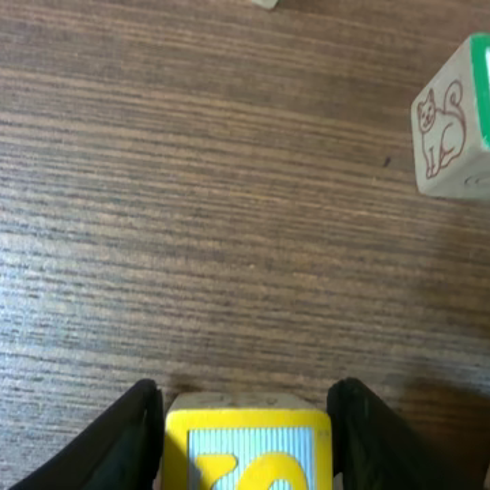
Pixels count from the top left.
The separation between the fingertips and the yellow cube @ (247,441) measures 0.017 m.
